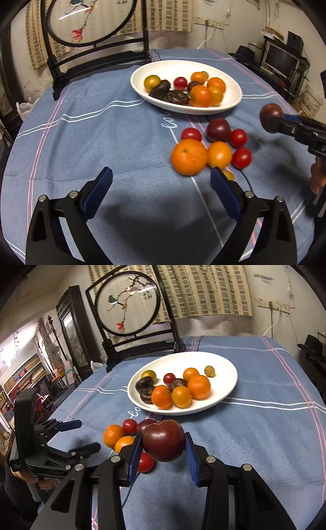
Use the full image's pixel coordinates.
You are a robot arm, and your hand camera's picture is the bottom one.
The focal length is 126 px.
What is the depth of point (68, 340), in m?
1.284
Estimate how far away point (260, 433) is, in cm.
14.8
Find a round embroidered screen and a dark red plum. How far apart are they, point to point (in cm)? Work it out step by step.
Round embroidered screen: pixel (126, 306), depth ≈ 36.7 cm
Dark red plum: pixel (164, 443), depth ≈ 10.0 cm
Difference in the image plane ≈ 44.1 cm
Depth difference = 36.7 − 10.0 = 26.7 cm
Distance = √(difference in the image plane² + depth difference²) = √(44.1² + 26.7²) = 51.6 cm
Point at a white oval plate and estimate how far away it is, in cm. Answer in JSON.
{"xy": [221, 382], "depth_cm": 25.6}
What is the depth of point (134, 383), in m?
0.310
